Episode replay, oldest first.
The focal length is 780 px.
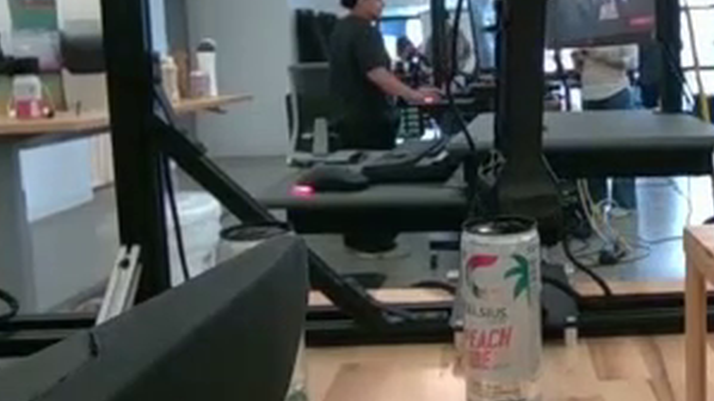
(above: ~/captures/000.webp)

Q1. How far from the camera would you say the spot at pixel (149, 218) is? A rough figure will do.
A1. 32 in from the camera.

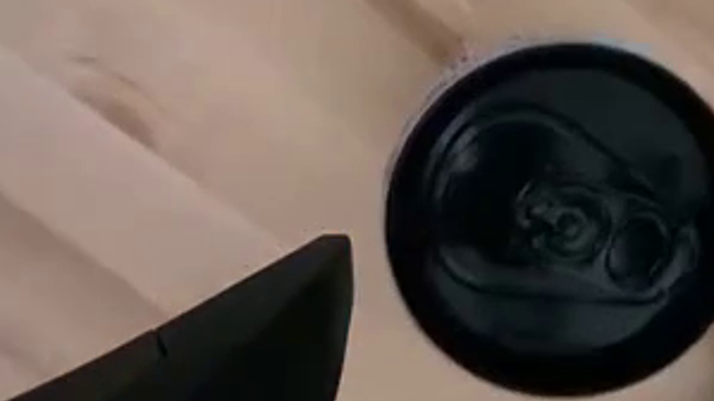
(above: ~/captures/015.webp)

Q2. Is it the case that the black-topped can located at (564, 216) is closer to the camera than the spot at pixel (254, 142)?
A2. yep

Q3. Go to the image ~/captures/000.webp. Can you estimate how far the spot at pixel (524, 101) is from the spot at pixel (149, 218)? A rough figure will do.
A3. That's roughly 15 in.

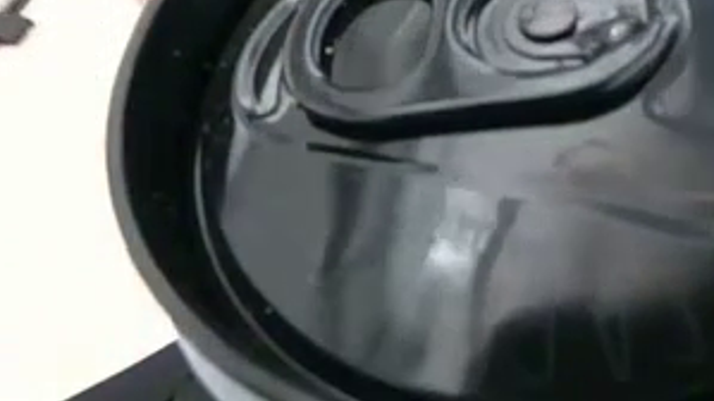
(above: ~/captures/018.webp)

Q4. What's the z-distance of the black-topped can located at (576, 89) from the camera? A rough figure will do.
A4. 3 in.

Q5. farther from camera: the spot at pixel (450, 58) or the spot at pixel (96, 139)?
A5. My answer is the spot at pixel (96, 139).

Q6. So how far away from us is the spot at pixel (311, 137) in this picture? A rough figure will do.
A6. The depth is 3 in.

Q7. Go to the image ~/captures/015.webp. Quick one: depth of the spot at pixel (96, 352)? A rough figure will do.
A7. 12 in, roughly.

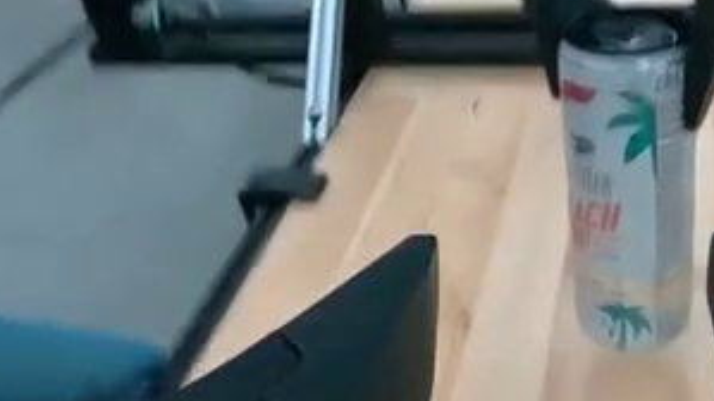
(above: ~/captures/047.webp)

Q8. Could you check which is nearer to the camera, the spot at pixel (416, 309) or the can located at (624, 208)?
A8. I'd say the spot at pixel (416, 309).

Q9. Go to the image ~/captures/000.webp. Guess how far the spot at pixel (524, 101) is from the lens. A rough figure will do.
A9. Around 27 in.

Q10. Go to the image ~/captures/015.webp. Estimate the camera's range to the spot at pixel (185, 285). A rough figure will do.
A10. 11 in.

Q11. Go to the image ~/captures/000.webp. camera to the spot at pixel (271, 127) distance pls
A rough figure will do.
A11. Maybe 211 in.

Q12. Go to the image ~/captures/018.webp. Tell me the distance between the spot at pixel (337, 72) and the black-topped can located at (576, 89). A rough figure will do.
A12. Straight line: 1 in.

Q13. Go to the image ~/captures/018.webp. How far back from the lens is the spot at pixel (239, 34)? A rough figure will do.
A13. Depth: 4 in.

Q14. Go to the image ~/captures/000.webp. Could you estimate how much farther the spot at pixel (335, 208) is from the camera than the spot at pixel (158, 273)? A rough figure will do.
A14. The gap is 19 in.

